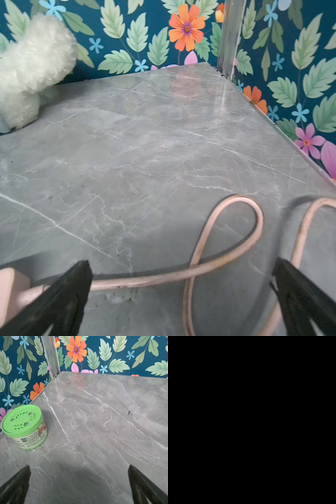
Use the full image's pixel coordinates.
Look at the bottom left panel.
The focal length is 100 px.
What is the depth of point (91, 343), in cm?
37.4
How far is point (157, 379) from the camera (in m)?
0.36
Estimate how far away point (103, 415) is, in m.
0.25
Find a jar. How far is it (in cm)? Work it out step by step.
Location: (22, 423)
Edge pixels: (16, 408), (33, 448)
Size in the image = √((33 − 16)² + (448 − 408)²) = 43 px
True size ≈ 8.2 cm
Distance = focal length × true size / size in the image = 100 × 8.2 / 43 = 19.1 cm
